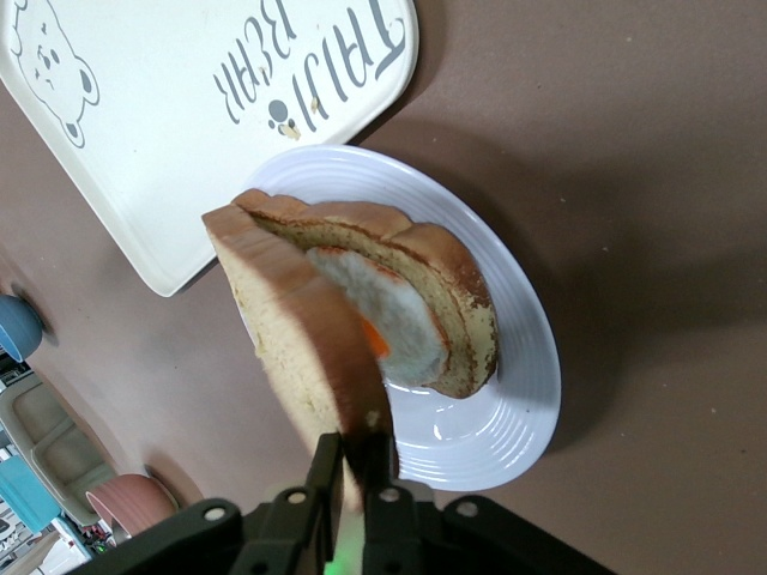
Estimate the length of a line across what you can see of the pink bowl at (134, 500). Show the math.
Physical size ≈ 13.7 cm
Edge pixels: (102, 518), (162, 485)
Apparent size = √((162 - 102)² + (518 - 485)²) = 68 px
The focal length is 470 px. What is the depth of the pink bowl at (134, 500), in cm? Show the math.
Depth = focal length · physical size / apparent size = 470 · 13.7 / 68 = 94.7 cm
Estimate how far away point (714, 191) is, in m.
0.164
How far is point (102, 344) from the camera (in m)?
0.685
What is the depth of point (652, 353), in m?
0.206
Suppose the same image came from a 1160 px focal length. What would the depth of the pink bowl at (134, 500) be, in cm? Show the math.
Depth = focal length · physical size / apparent size = 1160 · 13.7 / 68 = 233.7 cm
